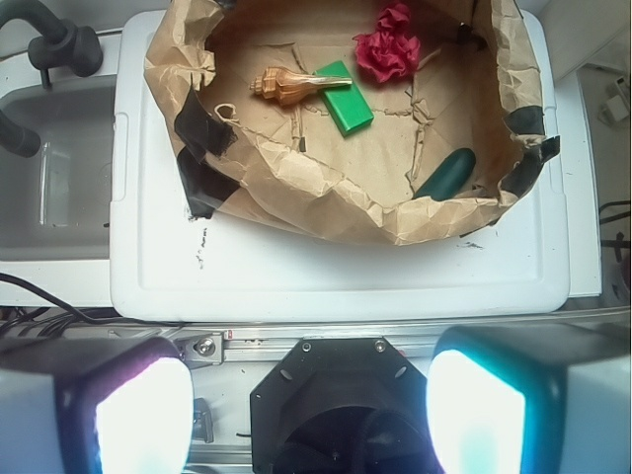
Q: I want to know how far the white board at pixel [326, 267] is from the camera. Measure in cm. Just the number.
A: 29.5
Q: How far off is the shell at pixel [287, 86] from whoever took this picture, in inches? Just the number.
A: 11.1
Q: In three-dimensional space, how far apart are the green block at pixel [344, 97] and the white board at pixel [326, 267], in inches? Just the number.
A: 6.1
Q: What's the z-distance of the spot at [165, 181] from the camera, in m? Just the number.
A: 0.308
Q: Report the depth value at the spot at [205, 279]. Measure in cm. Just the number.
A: 30.0
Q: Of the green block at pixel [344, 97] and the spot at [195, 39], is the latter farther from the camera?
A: No
